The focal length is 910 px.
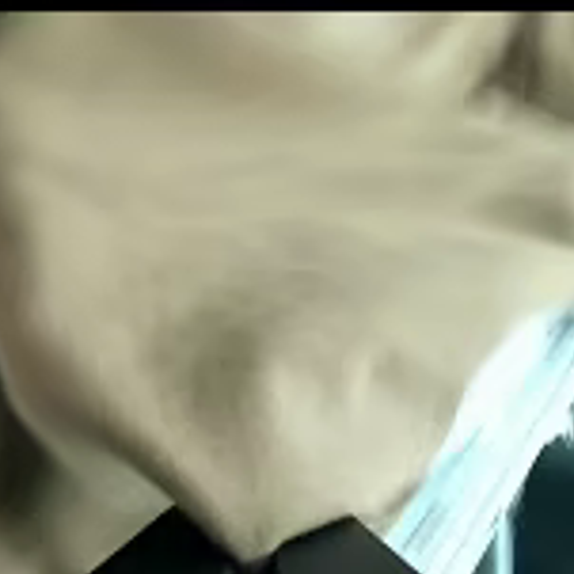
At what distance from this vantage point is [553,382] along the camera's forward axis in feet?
2.427

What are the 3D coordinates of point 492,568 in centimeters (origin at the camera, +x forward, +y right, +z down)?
(63.4, 14.4, 19.7)

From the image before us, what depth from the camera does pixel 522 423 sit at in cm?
68.3

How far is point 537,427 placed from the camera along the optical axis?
689 millimetres

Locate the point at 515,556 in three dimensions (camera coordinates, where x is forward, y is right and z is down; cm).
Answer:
(65.7, 16.5, 19.6)

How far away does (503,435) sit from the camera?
2.146 feet

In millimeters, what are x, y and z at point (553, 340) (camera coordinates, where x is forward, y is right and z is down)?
(737, 212, 43)

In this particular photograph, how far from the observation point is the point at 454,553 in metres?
0.579

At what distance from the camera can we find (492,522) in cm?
61.2

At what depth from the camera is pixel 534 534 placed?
0.642 m

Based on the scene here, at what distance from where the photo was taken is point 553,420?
706 millimetres

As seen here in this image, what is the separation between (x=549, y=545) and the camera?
25.13 inches

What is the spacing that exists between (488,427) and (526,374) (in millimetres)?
78
